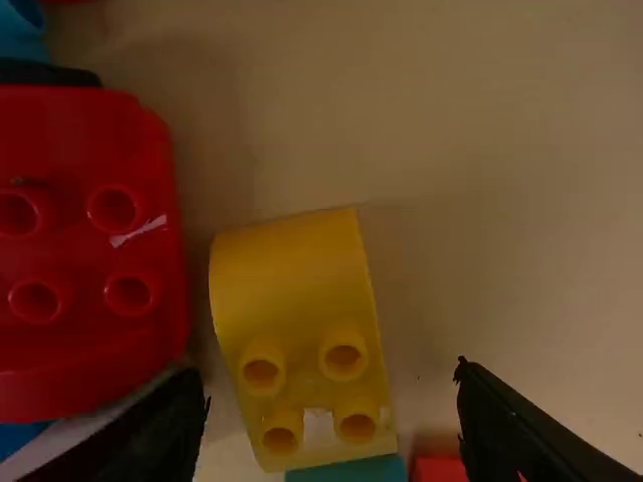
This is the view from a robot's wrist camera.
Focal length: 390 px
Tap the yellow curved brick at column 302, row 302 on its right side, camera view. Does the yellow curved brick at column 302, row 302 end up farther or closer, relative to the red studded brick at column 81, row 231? Closer
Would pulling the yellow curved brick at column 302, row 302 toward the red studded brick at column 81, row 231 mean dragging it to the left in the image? Yes
